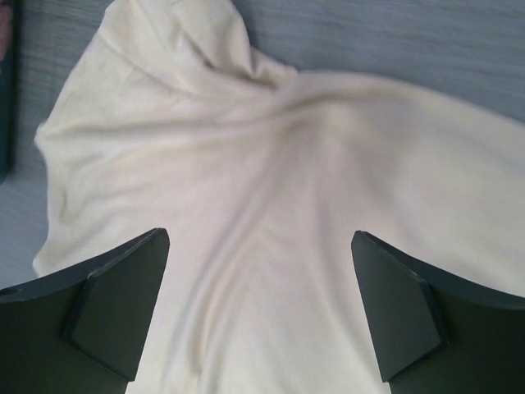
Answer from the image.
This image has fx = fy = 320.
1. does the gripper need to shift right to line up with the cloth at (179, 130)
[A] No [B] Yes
[A] No
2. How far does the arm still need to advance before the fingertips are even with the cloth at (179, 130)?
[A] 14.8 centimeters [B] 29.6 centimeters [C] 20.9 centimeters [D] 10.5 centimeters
[A] 14.8 centimeters
